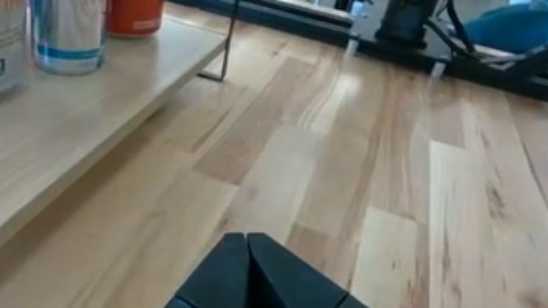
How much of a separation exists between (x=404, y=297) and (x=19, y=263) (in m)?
0.214

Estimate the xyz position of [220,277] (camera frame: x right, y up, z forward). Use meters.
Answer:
(-0.009, -0.020, 0.080)

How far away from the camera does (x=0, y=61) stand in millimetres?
266

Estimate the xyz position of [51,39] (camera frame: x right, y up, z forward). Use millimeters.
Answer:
(-153, 79, 329)

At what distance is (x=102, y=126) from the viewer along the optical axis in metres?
0.297

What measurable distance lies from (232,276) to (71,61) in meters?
0.303

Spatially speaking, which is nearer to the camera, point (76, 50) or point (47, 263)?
point (47, 263)

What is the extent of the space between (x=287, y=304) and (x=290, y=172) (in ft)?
1.026

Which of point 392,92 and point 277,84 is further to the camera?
point 392,92

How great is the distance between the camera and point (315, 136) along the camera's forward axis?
1.462 feet

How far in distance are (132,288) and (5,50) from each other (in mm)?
151

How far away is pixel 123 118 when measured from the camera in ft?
1.018

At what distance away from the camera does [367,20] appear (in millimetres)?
703

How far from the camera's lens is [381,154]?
447mm

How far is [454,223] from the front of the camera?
0.377 meters

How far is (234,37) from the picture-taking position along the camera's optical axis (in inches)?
24.80

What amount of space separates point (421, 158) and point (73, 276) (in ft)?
1.032

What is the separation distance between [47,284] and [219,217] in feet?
0.378

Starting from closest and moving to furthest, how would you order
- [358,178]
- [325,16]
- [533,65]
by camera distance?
[358,178]
[533,65]
[325,16]

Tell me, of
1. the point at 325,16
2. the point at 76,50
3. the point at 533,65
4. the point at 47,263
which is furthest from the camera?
the point at 325,16

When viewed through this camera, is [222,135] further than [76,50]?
Yes

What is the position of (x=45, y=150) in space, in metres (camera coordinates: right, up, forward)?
(-0.125, 0.002, 0.260)

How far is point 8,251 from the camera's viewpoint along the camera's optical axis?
24.9 cm
